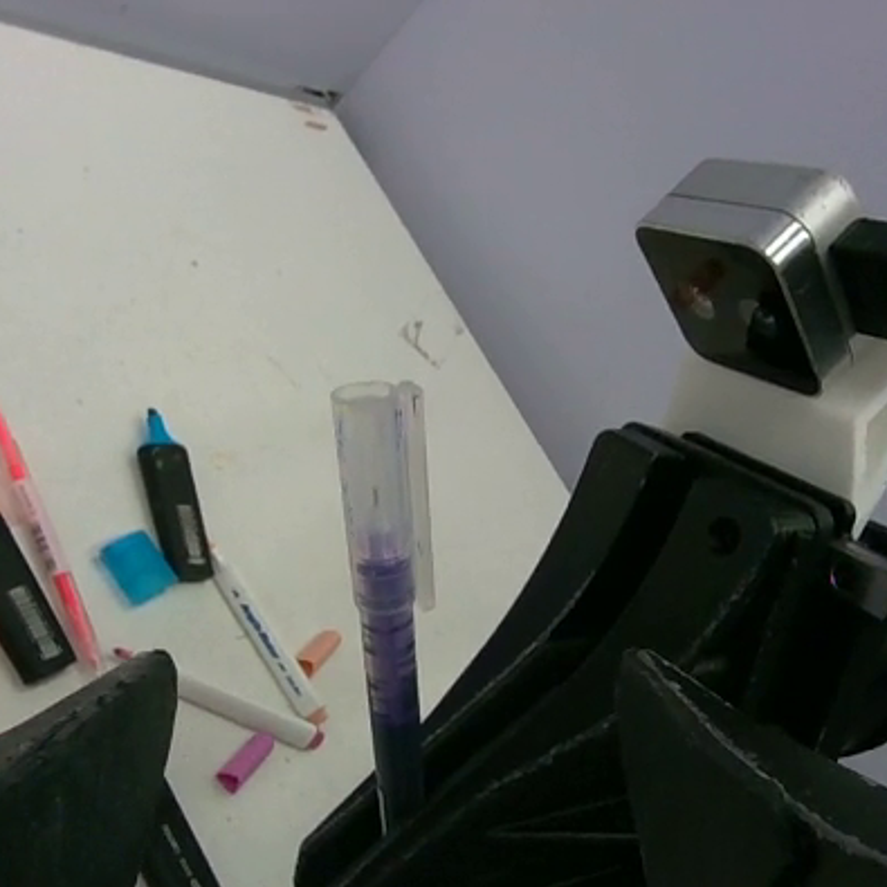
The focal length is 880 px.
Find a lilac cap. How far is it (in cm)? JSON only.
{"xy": [245, 762], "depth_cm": 40.3}
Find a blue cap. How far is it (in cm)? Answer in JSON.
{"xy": [135, 562], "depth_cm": 41.1}
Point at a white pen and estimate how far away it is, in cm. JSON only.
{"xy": [234, 593], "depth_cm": 45.1}
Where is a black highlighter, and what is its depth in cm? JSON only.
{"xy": [165, 465], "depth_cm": 44.6}
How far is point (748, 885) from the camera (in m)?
0.089
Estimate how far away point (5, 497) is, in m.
0.391
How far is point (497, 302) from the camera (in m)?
0.835
